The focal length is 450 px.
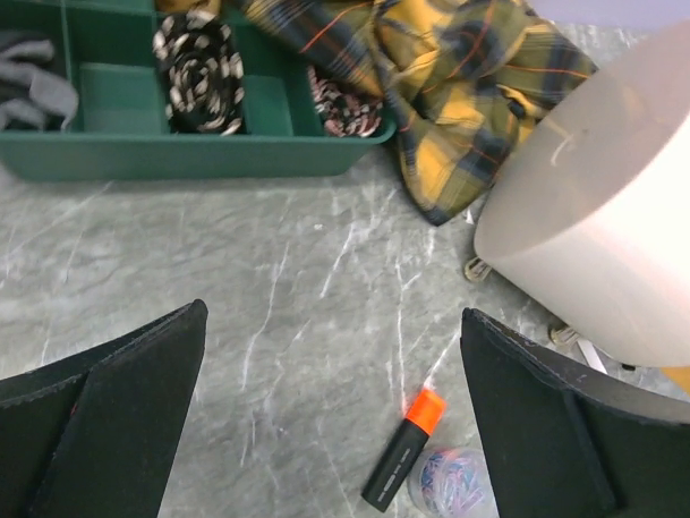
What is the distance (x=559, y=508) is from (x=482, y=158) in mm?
416

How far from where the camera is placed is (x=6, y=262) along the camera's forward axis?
12.48 inches

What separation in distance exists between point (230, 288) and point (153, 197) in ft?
0.32

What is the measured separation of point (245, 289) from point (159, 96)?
0.612 ft

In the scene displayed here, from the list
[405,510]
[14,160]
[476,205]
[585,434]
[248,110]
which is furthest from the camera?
[476,205]

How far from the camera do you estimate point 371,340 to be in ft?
1.32

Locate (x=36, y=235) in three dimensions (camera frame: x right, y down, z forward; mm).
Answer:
(-229, -18, 329)

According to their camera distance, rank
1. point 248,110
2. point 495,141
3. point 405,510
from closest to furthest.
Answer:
point 405,510
point 248,110
point 495,141

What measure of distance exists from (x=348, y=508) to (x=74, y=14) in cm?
43.0

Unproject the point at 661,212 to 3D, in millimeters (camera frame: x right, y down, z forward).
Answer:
(199, -29, 274)

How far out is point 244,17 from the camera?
0.37 m

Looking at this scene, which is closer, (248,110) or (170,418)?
(170,418)

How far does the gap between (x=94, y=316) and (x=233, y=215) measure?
0.14 m

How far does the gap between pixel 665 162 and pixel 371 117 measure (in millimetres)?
223

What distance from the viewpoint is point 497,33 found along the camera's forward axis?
410 millimetres

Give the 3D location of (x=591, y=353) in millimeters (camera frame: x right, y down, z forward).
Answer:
(278, 106, 491)

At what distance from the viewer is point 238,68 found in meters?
0.35

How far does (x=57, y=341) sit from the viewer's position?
0.32 metres

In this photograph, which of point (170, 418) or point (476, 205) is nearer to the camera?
point (170, 418)

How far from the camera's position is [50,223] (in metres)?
0.33

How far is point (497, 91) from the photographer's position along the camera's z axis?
472mm

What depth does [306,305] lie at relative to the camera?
391 millimetres
